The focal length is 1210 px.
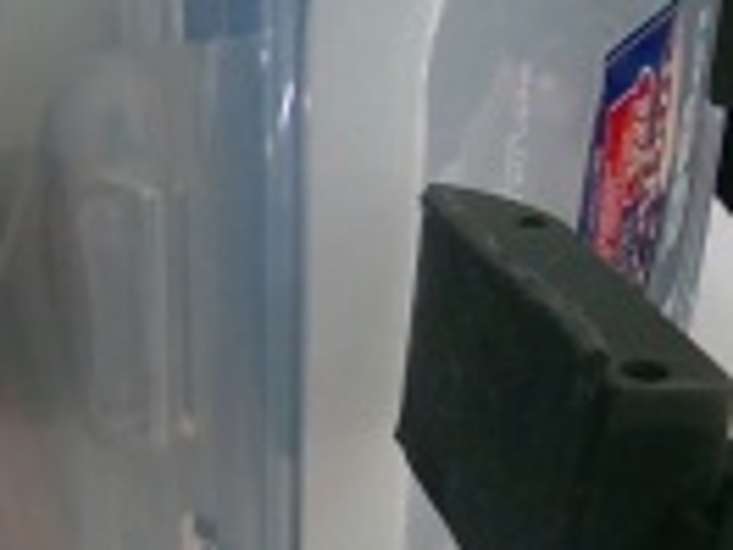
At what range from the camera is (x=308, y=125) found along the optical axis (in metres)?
0.10

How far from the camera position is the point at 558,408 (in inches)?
3.44

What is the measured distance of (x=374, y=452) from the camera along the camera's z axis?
130 millimetres

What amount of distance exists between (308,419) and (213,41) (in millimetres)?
35

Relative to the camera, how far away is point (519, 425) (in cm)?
9.2

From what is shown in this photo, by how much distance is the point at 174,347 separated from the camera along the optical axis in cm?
9.8

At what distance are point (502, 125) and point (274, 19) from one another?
81 millimetres

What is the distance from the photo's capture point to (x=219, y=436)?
9.9 cm

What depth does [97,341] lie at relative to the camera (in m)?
0.10

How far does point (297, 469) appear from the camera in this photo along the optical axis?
0.10 metres

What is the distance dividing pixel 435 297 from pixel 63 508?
0.04 meters

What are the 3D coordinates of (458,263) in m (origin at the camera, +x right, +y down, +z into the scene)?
(0.007, -0.001, 0.103)

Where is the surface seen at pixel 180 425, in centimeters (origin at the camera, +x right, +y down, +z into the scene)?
(-1.6, 1.3, 10.0)

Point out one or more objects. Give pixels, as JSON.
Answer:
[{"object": "container", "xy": [380, 2]}]

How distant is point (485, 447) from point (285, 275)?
20mm
